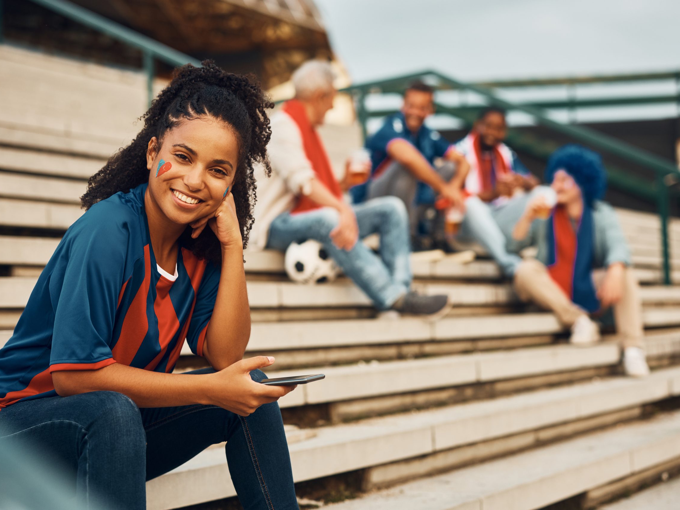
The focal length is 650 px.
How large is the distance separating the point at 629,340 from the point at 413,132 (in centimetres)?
186

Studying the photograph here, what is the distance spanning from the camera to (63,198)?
11.3 ft

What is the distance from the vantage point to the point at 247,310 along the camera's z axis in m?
1.64

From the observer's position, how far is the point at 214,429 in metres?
1.51

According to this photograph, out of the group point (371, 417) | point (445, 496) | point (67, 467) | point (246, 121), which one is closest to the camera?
point (67, 467)

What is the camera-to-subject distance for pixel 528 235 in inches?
170

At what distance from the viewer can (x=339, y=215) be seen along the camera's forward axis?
3114 mm

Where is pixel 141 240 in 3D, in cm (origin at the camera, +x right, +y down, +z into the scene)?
(-44, -3, 142)

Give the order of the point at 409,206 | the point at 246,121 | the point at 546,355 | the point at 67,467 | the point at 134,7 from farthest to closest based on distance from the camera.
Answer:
1. the point at 134,7
2. the point at 409,206
3. the point at 546,355
4. the point at 246,121
5. the point at 67,467

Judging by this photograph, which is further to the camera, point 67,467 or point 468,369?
point 468,369

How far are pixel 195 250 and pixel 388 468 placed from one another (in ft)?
3.95

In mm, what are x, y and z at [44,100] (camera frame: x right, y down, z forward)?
(-2229, -1166, 4834)

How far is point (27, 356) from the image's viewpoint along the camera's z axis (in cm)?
134

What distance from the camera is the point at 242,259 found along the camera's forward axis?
1.62 metres

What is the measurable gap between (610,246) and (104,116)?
12.8 feet

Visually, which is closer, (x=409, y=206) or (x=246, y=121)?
(x=246, y=121)

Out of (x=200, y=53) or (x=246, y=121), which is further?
(x=200, y=53)

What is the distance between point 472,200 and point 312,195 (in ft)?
4.55

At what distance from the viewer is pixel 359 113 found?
18.8ft

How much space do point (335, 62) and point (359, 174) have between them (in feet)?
30.6

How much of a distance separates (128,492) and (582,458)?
6.86 ft

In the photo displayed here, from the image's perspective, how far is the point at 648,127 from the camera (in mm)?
9649

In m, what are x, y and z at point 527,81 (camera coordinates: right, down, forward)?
(2.84, -2.62, 9.81)
